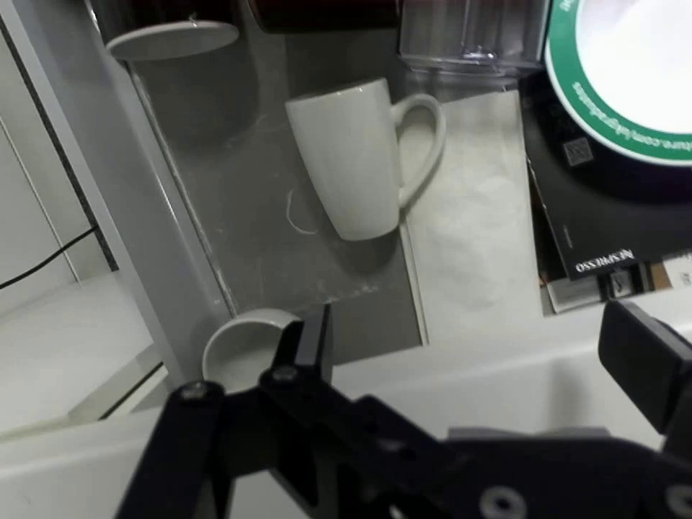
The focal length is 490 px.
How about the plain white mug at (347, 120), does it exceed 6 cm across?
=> Yep
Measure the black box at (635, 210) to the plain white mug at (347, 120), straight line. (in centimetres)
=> 20.5 cm
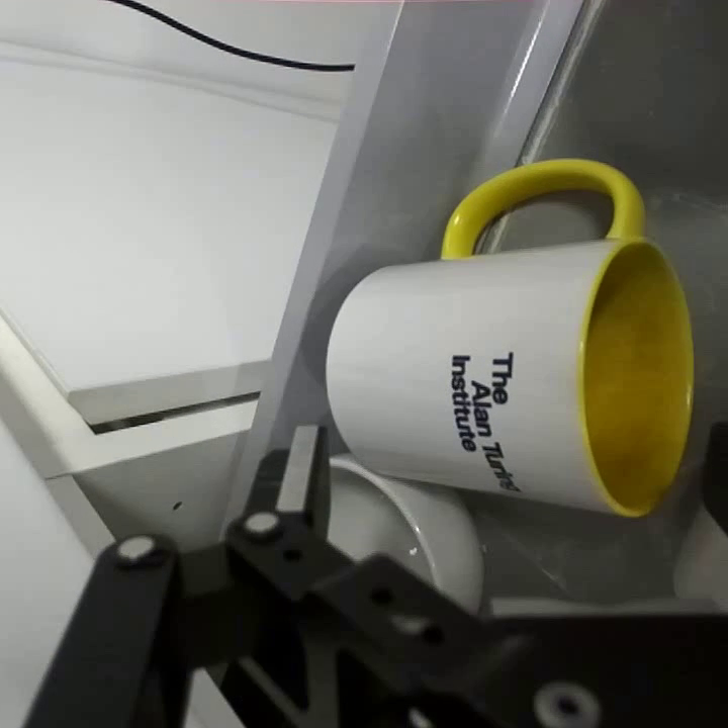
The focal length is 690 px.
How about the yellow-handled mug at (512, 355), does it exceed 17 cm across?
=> Nope
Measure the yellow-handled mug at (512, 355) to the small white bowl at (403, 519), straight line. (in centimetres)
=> 11.3 cm
